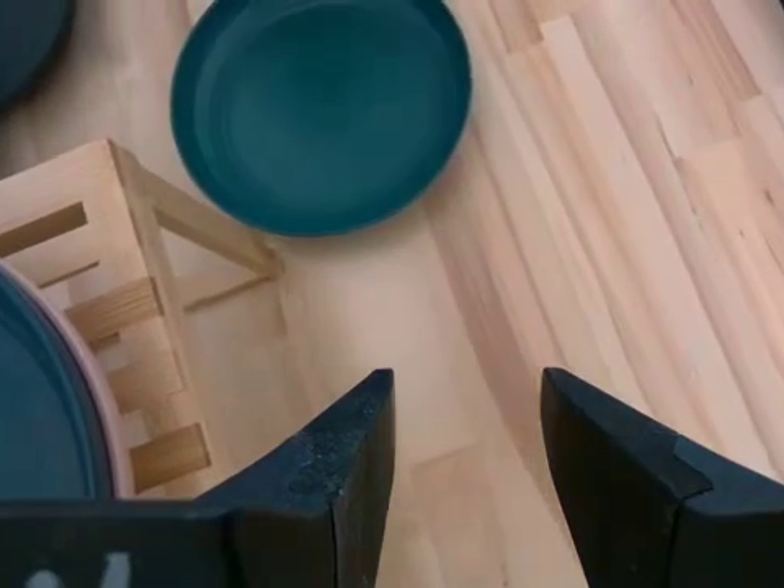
Operator: How far away along the pointing direction is the dark teal plate at <320, 98> from the gripper fingertips? In centimeters, please. Number only.
Robot: 29.4
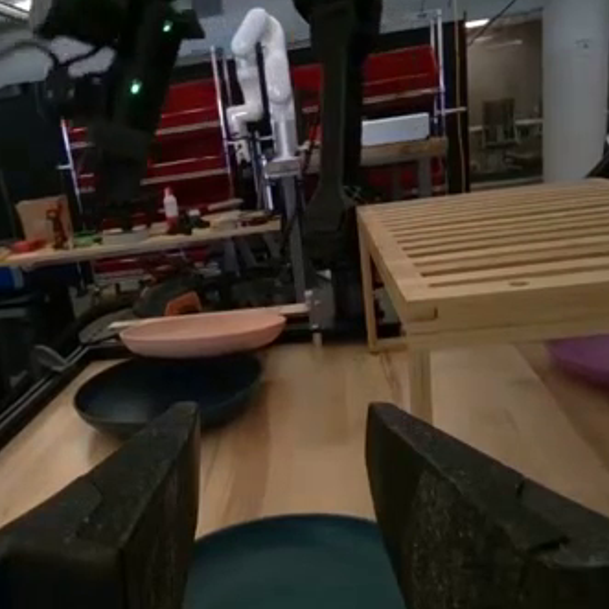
Operator: How far away along the pointing direction is the dark teal plate at <295, 595> from the gripper fingertips? In centimeters, please. Number only.
Robot: 16.8
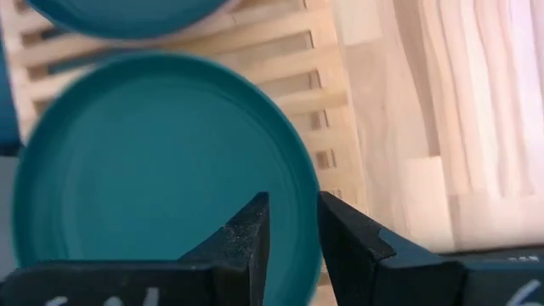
Operator: How far away along the pointing direction is the dark teal plate at <163, 140> from the gripper fingertips? In centimeters, please. Number only.
Robot: 7.5
